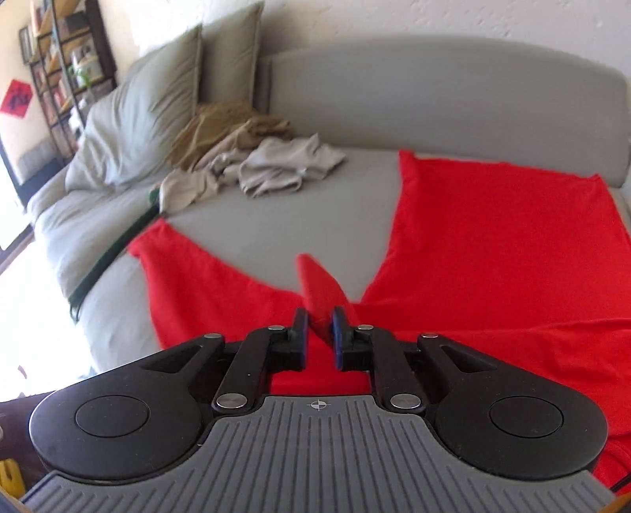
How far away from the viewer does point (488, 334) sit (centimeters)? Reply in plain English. Close to 20.8 centimeters.
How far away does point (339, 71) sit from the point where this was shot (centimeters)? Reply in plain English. Point (339, 71) sits about 58.9 centimeters away.
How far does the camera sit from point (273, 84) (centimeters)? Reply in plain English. 69.3 centimeters or so.
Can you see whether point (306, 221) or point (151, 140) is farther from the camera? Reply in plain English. That's point (151, 140).
